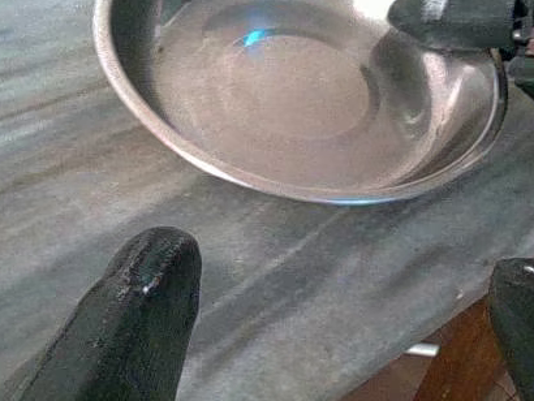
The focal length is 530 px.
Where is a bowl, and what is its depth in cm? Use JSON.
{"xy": [246, 42], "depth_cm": 26.0}
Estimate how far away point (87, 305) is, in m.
0.073
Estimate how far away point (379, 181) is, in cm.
21.4
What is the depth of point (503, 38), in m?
0.222
